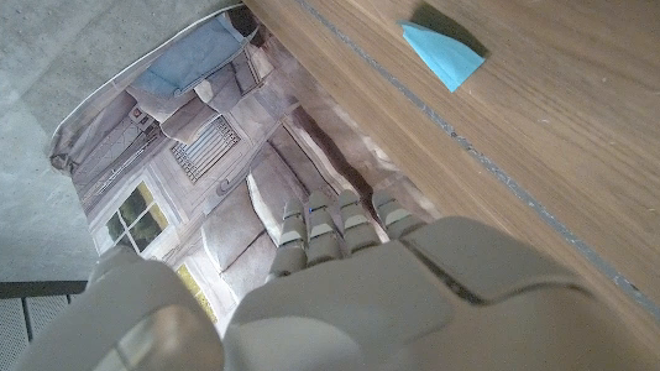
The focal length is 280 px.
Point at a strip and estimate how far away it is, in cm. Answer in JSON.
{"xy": [608, 270], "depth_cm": 25.8}
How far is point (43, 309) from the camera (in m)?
1.299
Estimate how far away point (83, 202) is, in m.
0.907
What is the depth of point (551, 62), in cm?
18.0
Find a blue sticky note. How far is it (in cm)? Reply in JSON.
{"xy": [451, 59], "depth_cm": 24.9}
